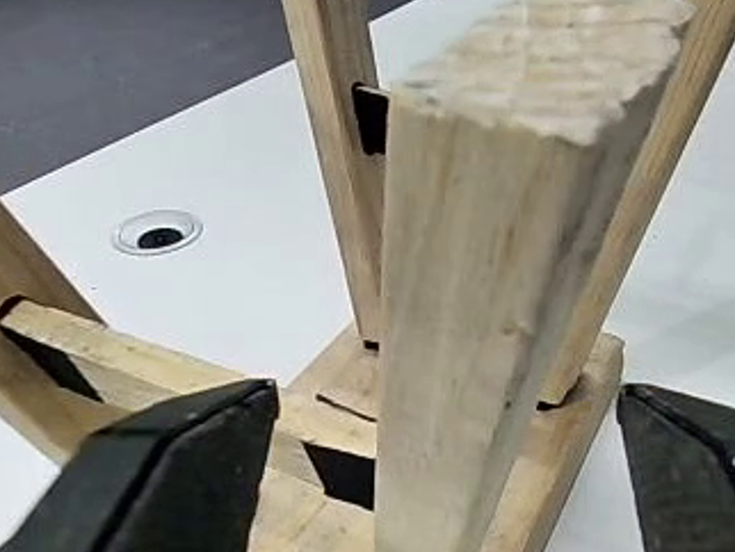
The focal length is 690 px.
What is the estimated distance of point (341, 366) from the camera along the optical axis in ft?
0.989

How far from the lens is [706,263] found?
1.322 feet

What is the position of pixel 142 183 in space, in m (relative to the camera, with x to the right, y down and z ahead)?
(-0.149, -0.060, 0.508)

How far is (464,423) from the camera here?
113 mm

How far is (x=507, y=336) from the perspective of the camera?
0.098 meters

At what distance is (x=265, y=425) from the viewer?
0.316 feet

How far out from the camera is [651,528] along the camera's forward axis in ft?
0.256

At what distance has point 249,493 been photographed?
9.3 cm

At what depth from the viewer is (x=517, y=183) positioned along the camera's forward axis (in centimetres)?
8.6

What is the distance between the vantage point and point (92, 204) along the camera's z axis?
19.29 inches
